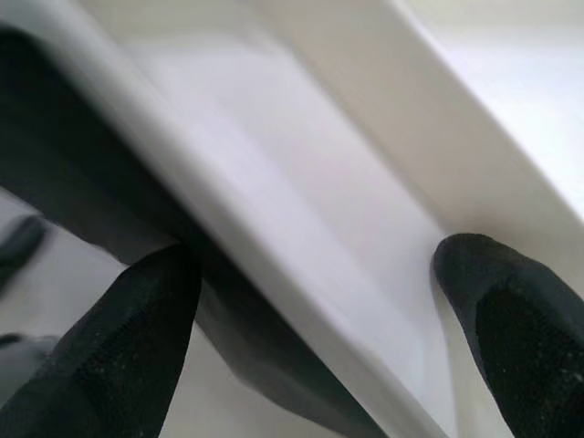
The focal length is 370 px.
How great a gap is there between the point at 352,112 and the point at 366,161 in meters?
0.01

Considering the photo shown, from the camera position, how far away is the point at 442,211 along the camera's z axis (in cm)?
10.4

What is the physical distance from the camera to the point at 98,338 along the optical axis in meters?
0.06

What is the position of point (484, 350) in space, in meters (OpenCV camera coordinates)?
(0.040, 0.028, 0.076)

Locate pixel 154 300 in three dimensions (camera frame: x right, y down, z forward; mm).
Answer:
(-26, 17, 71)

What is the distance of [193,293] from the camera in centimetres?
8.5

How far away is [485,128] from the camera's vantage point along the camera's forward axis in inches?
3.59

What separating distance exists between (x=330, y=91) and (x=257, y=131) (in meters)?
0.03

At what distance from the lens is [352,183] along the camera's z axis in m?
0.10

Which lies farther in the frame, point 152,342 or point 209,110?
point 209,110

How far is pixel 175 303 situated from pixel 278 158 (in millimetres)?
46

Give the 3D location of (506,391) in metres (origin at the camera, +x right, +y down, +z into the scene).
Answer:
(0.041, 0.034, 0.069)

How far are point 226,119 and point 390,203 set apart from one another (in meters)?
0.05

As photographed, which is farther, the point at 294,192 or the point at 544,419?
the point at 294,192

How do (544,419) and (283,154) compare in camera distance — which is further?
(283,154)

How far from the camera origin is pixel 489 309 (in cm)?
7.4

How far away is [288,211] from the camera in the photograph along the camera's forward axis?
93 millimetres

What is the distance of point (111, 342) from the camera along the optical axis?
2.37 inches

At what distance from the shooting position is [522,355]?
65 millimetres

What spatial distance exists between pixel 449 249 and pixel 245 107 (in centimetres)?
6.5

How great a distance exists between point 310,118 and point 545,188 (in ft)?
0.20
